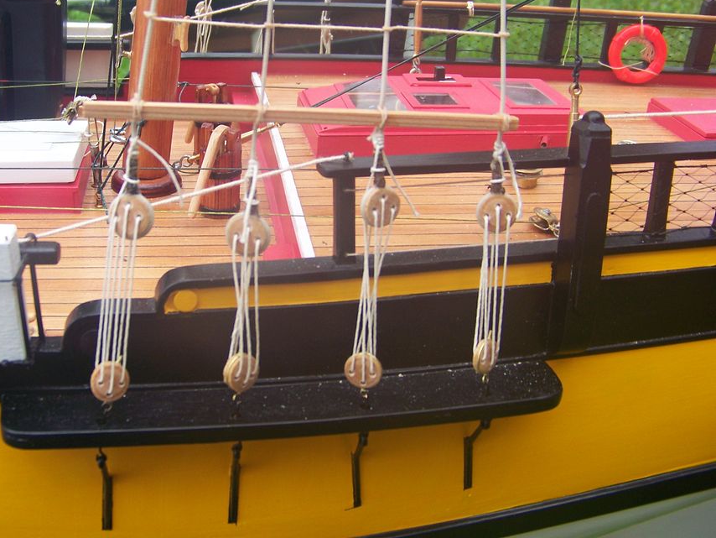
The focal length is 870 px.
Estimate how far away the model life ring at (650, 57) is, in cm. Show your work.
Edge pixels: (637, 23), (637, 84)
Real span ~ 4.7 cm
Span in the image = 84 - 23 = 61 px
Depth = focal length * real span / span in the image = 870 * 4.7 / 61 = 67.0 cm
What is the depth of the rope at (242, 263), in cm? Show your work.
Edge pixels: (251, 160), (240, 393)
Real span ~ 10.3 cm
Span in the image = sqrt((251 - 240)**2 + (393 - 160)**2) = 233 px
Depth = focal length * real span / span in the image = 870 * 10.3 / 233 = 38.5 cm
